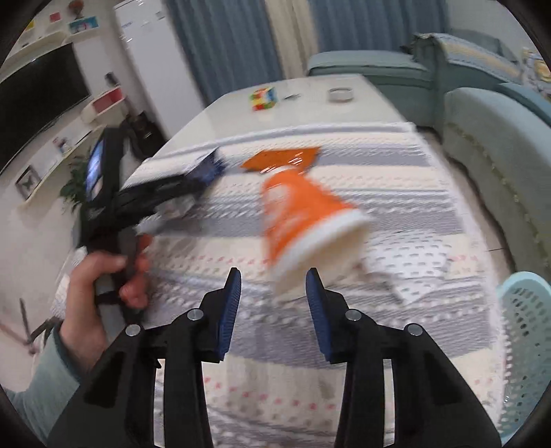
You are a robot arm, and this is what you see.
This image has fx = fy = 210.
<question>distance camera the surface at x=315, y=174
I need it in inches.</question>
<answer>The camera is 10.7 in from the surface at x=315, y=174.</answer>
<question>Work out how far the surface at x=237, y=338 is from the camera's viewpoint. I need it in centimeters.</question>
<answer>The surface at x=237, y=338 sits about 15.5 cm away.</answer>
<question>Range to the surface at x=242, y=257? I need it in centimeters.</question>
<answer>Somewhere near 21.0 cm.</answer>
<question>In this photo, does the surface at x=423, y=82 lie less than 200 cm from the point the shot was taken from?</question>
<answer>yes</answer>
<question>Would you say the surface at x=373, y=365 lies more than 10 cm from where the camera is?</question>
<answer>no</answer>
